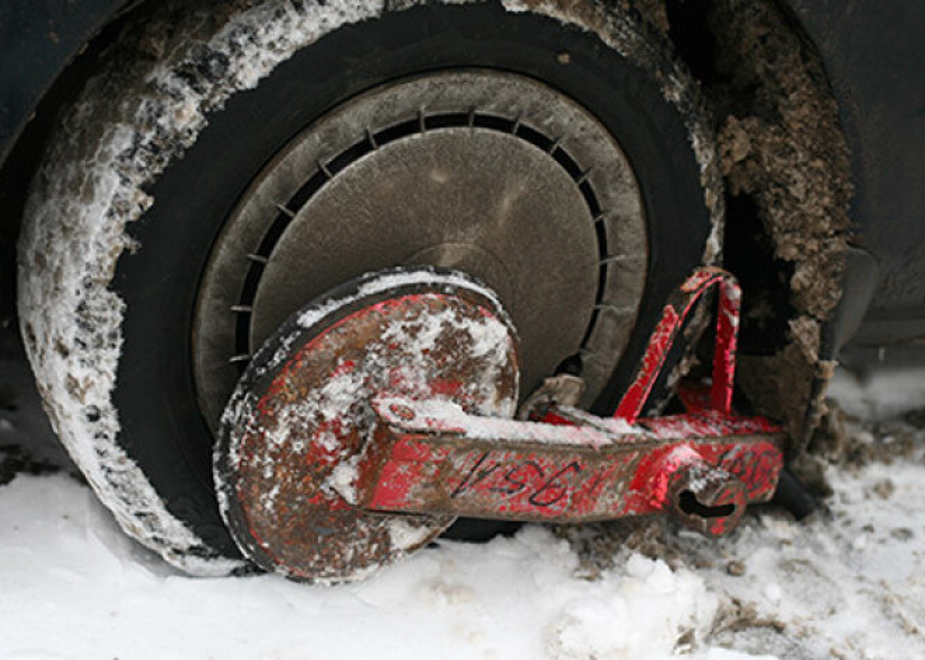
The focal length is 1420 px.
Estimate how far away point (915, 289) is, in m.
1.32
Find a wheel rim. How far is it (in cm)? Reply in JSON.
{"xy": [437, 209], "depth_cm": 115.1}
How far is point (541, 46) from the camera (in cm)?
111.3
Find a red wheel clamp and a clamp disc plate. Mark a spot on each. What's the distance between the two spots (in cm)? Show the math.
Red wheel clamp: at (451, 440), depth ~ 113.0 cm
Clamp disc plate: at (335, 414), depth ~ 111.6 cm
Difference in the image plane ~ 9.4 cm
Depth difference = 113.0 - 111.6 = 1.4 cm
Distance = sqrt(difference in the image plane**2 + depth difference**2) = sqrt(9.4**2 + 1.4**2) = 9.5 cm
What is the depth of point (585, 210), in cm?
120.9
